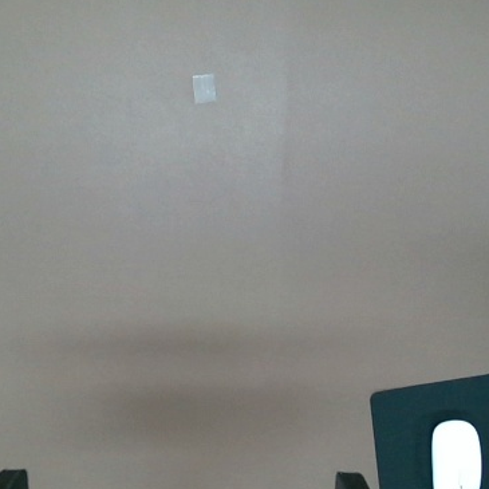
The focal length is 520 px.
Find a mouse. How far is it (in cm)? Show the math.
Location: (457, 454)
Opposite edges: (432, 462), (481, 462)
Apparent span = 481 - 432 = 49 px
Real span ≈ 6.1 cm
Depth = focal length × real span / apparent span = 520 × 6.1 / 49 = 64.7 cm
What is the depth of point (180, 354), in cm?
62.7
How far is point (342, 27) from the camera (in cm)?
56.8
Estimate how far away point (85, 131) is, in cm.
58.8
